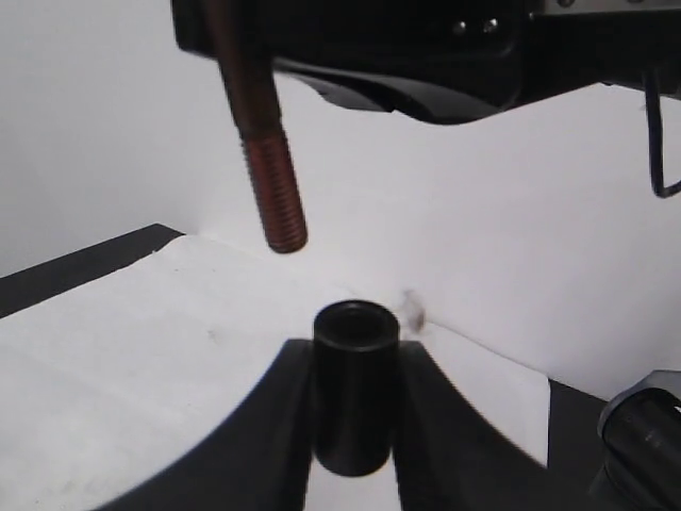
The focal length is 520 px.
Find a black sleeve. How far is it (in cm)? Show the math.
Pixel: (356, 389)
Opposite edges: (357, 300), (357, 476)
Apparent size = 476 - 300 = 176 px
Actual size ≈ 3.6 cm
Distance = focal length × actual size / apparent size = 520 × 3.6 / 176 = 10.6 cm
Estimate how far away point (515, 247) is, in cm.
68.1
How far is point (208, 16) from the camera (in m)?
0.09
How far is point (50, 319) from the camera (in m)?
0.60
